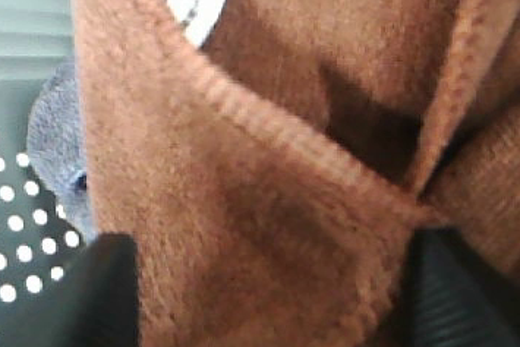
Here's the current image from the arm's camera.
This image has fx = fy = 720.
Estimate depth: the towel at (303, 126). Roughly is fine.
113mm.

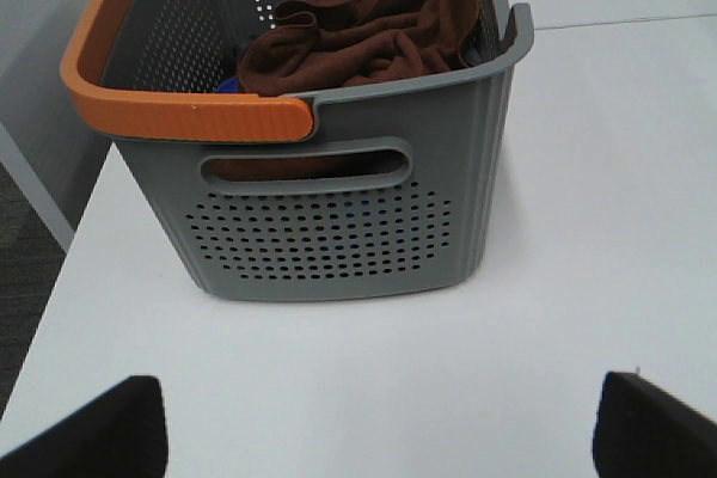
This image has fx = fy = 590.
Estimate depth: the brown towel at (359, 42). Roughly is fine.
492mm.

